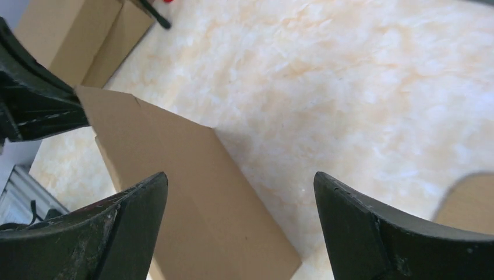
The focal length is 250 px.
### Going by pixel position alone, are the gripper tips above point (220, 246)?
Yes

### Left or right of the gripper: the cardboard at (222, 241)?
Left

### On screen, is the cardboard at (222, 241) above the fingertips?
No

